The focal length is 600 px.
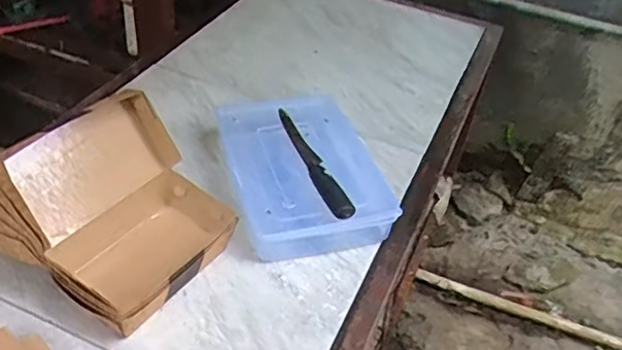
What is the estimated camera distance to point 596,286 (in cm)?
163.6

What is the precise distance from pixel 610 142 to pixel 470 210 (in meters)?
0.417

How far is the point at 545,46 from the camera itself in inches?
59.37

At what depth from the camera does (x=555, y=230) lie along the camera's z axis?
1693 millimetres

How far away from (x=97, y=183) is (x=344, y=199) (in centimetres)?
28.9

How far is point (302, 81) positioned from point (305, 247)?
15.34 inches

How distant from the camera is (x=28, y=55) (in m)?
1.585

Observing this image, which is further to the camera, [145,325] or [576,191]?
[576,191]

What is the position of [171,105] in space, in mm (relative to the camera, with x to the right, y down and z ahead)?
(-222, -111, 948)

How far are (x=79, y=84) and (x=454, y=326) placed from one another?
3.889 feet

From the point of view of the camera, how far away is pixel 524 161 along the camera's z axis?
1716mm

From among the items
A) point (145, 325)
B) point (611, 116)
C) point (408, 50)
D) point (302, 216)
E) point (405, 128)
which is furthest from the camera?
point (611, 116)

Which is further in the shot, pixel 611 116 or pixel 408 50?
pixel 611 116

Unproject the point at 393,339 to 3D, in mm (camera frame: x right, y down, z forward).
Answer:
(185, 367, 1334)

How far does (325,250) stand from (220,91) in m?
0.389

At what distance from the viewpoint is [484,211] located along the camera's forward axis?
171.5 cm

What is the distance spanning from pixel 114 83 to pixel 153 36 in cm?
19.1

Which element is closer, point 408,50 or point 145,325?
point 145,325

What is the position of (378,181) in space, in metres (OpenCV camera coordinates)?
(0.088, 0.009, 0.782)

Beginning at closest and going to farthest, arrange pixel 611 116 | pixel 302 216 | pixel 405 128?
1. pixel 302 216
2. pixel 405 128
3. pixel 611 116

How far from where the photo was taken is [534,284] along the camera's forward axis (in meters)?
1.606

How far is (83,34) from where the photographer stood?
1.569 m

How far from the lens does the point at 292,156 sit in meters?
0.807
